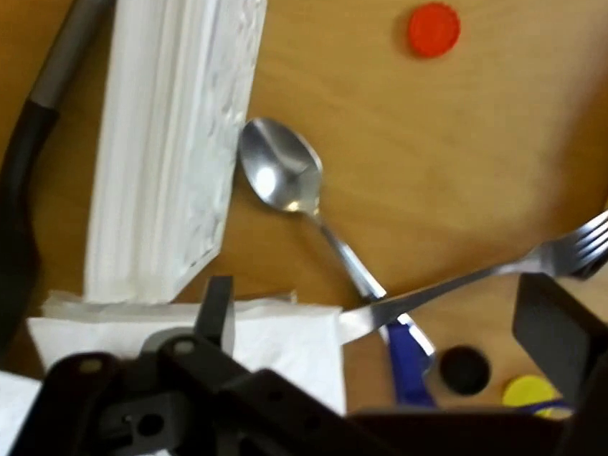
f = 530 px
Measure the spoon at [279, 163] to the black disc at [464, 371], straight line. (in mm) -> 178
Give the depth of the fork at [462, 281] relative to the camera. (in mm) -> 341
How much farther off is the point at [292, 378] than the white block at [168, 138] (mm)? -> 101
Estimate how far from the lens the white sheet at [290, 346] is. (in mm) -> 260
